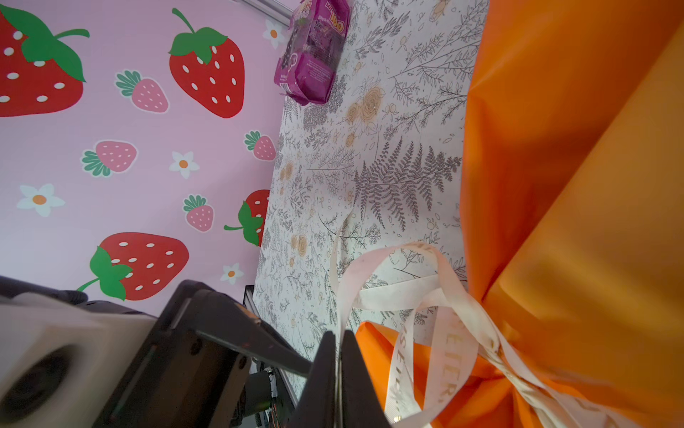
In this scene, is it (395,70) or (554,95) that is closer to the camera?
(554,95)

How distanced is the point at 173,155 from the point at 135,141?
0.074 meters

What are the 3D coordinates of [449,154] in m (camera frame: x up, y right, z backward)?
(0.047, 0.105, -0.226)

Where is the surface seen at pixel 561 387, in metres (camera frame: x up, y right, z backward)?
(-0.075, 0.100, -0.107)

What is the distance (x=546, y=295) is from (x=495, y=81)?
100 mm

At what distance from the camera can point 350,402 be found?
0.061 metres

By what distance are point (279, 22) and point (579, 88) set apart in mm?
738

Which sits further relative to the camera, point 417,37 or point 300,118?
point 300,118

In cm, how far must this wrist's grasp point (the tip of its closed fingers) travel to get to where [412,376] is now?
7.9

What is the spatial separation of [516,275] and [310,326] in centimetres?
35.7

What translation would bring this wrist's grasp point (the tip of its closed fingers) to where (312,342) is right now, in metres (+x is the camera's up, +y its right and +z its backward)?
(-0.155, -0.040, -0.300)

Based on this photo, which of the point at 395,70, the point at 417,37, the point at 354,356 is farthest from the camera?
the point at 395,70

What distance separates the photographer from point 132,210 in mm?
563

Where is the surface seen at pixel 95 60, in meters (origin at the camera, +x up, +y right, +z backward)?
(0.280, -0.491, -0.485)

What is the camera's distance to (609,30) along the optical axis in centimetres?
9.9

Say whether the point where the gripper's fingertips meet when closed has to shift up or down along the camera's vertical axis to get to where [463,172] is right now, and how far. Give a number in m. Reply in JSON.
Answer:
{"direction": "up", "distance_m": 0.070}

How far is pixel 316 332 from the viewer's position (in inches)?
15.23

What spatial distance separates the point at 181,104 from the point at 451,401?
0.705 metres

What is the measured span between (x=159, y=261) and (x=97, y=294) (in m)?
0.131

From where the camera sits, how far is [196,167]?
0.616 metres

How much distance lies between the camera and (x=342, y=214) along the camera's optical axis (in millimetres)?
361

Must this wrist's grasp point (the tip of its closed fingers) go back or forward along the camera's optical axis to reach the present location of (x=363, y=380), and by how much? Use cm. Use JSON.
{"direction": "back", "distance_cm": 2.6}

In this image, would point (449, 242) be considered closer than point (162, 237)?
Yes

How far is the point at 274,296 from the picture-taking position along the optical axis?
0.551m

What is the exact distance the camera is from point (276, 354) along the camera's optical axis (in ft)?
0.396

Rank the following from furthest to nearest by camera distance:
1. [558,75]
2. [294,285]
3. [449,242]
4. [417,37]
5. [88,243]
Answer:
[88,243]
[294,285]
[417,37]
[449,242]
[558,75]

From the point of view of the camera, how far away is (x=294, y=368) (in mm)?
118
